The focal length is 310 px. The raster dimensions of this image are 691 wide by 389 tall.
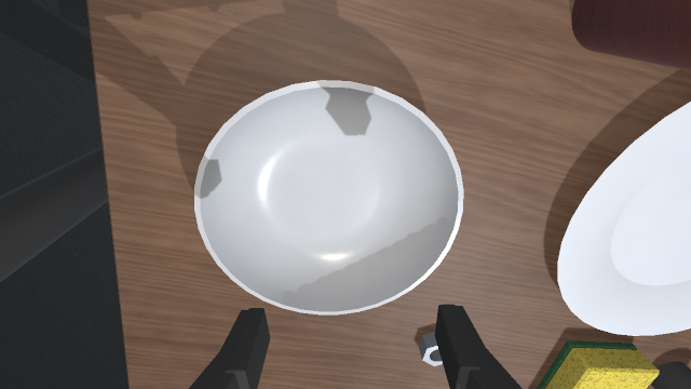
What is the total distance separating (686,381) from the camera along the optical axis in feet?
0.963

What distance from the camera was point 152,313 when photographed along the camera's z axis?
0.245 metres

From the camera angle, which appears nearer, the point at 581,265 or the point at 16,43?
the point at 581,265

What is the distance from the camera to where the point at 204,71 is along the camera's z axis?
16.9 centimetres

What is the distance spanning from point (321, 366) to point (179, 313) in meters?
0.131

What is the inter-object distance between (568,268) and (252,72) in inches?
9.92

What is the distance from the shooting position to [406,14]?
0.529ft

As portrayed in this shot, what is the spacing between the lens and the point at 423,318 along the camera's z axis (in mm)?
263

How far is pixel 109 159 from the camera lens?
0.187m

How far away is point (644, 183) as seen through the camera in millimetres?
208

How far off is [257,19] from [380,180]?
112mm

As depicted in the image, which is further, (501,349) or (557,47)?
(501,349)

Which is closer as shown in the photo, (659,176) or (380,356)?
(659,176)

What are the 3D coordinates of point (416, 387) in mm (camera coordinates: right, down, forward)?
(69, 189, 307)

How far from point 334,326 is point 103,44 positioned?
243mm

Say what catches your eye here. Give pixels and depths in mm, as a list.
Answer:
- bowl (328, 197): 202 mm
- nut (429, 346): 262 mm

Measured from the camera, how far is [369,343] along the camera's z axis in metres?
0.274

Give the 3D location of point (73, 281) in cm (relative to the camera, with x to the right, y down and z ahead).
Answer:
(-111.0, 35.5, 127.7)
